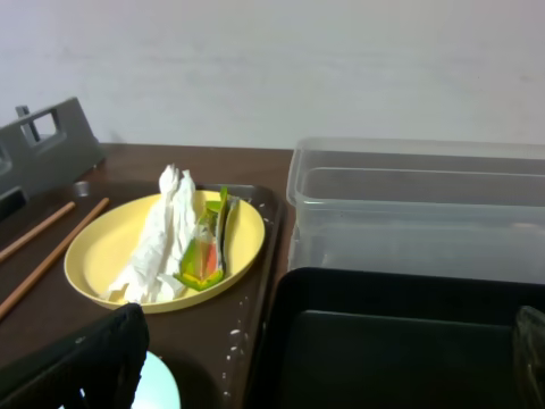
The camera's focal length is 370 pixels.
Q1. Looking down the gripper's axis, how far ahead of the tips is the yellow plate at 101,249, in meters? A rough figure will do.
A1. 0.24 m.

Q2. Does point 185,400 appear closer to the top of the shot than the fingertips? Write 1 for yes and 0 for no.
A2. 0.

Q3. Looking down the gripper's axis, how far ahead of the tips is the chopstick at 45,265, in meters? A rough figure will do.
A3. 0.22 m.

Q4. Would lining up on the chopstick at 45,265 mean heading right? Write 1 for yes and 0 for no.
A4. 0

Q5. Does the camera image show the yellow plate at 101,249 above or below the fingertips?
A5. Above.

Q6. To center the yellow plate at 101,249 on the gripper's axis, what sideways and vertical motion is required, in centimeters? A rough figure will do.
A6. Left by 22 cm / down by 12 cm.

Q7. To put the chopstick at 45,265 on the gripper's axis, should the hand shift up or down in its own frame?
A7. Down.

